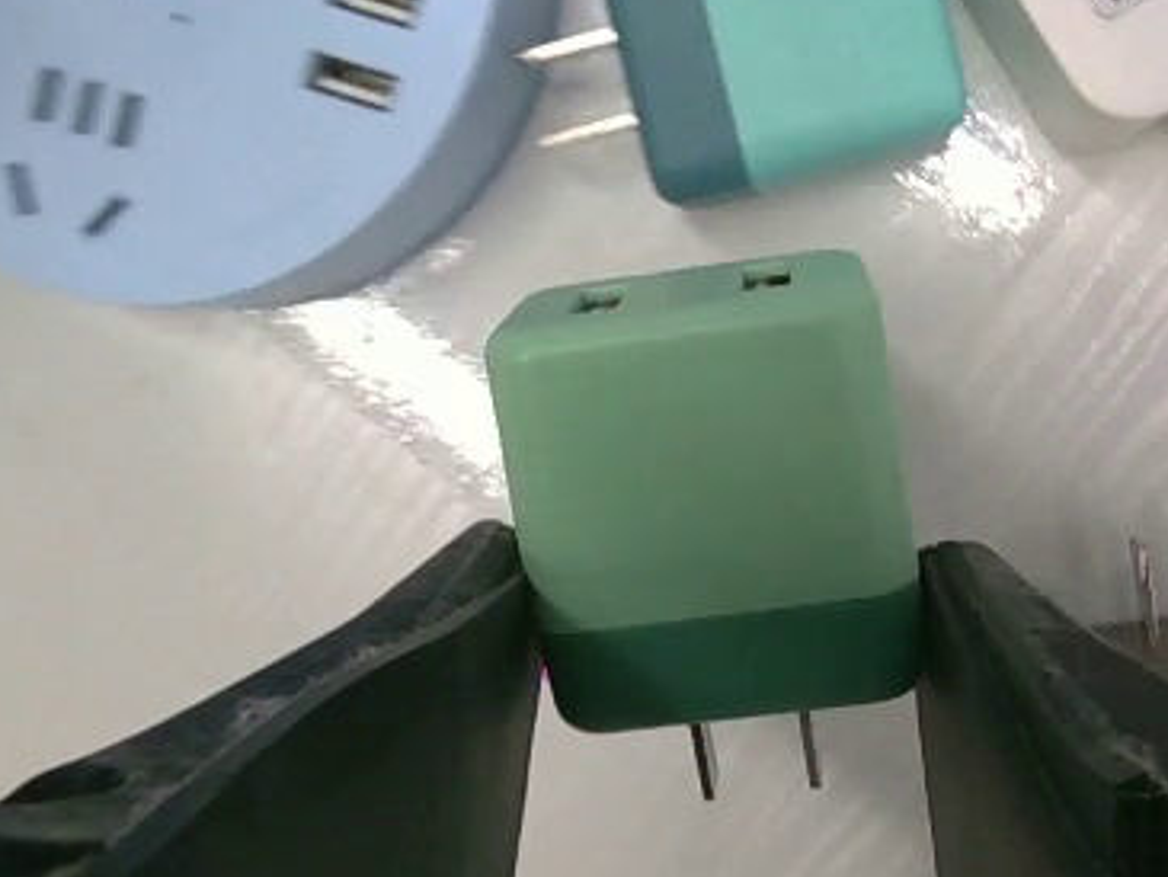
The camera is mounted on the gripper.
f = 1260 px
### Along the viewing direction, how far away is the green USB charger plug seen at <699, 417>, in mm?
121 millimetres.

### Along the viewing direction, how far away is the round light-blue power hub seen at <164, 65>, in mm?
174 millimetres.

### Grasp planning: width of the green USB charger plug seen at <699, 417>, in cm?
3.8 centimetres.

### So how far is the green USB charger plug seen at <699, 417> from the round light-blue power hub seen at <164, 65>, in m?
0.105 metres.

